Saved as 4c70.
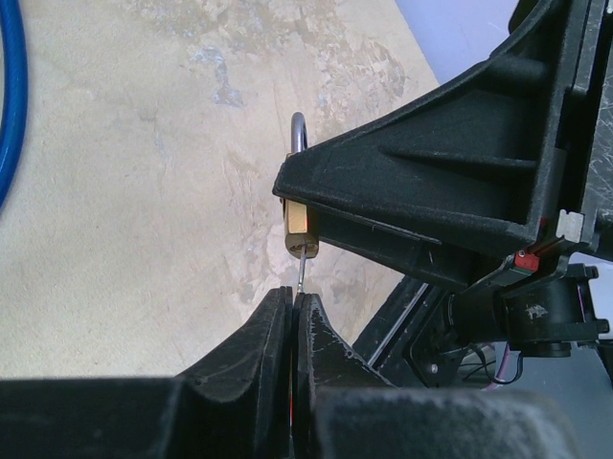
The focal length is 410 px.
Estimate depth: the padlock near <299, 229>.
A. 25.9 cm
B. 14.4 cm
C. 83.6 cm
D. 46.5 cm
B. 14.4 cm
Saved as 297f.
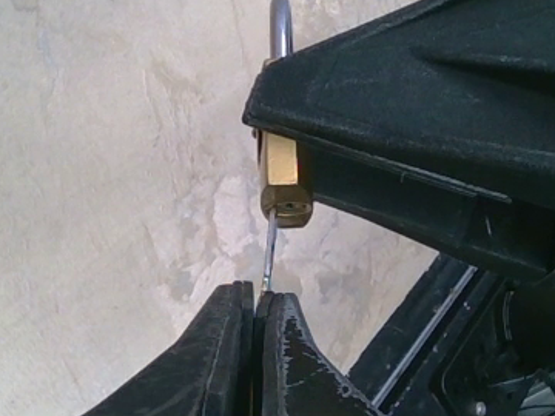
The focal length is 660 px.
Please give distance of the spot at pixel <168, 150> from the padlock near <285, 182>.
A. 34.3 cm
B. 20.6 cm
B. 20.6 cm
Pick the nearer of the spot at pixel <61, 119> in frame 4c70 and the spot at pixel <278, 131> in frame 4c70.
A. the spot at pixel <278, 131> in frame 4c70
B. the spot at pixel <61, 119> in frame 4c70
B. the spot at pixel <61, 119> in frame 4c70
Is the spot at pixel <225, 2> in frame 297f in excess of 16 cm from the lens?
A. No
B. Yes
B. Yes
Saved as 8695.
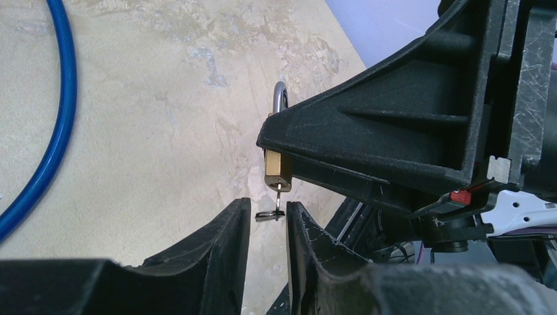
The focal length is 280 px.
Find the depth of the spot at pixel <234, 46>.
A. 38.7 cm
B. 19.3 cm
A. 38.7 cm
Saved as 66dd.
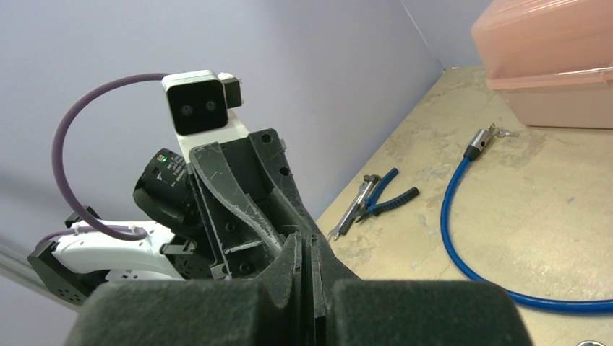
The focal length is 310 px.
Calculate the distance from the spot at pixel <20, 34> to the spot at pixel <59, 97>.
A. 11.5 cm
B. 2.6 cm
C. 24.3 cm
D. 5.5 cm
A. 11.5 cm
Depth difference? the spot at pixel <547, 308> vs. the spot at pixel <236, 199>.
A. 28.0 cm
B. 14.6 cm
B. 14.6 cm
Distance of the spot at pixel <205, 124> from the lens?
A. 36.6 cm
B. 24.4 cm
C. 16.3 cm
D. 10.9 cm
B. 24.4 cm
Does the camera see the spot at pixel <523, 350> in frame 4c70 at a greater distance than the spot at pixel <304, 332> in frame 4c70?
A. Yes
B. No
A. Yes
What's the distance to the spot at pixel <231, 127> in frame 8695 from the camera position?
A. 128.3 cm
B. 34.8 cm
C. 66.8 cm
B. 34.8 cm
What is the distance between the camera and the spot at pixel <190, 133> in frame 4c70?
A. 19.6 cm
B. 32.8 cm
B. 32.8 cm
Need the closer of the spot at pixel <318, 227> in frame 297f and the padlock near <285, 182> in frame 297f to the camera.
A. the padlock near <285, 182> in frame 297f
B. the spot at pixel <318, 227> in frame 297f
A. the padlock near <285, 182> in frame 297f
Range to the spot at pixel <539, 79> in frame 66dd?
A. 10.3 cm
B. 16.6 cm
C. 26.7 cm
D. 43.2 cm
D. 43.2 cm
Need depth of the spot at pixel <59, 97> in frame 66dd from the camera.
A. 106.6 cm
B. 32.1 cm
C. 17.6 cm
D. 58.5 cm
D. 58.5 cm
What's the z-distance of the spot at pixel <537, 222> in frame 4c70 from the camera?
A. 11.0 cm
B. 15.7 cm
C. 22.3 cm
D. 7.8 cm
A. 11.0 cm
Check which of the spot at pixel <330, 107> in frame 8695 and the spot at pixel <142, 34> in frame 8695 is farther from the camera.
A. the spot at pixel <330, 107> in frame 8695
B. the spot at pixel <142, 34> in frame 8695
B. the spot at pixel <142, 34> in frame 8695
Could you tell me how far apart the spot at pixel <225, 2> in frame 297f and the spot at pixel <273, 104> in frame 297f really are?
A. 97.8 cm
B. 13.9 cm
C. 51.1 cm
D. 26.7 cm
D. 26.7 cm
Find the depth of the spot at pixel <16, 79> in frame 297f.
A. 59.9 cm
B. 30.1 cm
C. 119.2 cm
B. 30.1 cm
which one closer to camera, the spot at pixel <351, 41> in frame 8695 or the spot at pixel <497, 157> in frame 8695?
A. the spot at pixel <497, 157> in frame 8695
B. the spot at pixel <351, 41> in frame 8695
A. the spot at pixel <497, 157> in frame 8695
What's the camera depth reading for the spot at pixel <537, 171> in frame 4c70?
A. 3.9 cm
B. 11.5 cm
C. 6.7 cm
B. 11.5 cm
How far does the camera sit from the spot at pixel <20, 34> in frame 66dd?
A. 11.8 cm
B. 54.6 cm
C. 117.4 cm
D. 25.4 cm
B. 54.6 cm
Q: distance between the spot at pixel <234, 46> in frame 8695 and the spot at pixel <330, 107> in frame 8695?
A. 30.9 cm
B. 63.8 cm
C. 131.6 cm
A. 30.9 cm
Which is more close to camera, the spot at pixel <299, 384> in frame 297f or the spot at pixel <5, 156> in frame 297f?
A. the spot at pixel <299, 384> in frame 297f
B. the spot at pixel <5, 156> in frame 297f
A. the spot at pixel <299, 384> in frame 297f
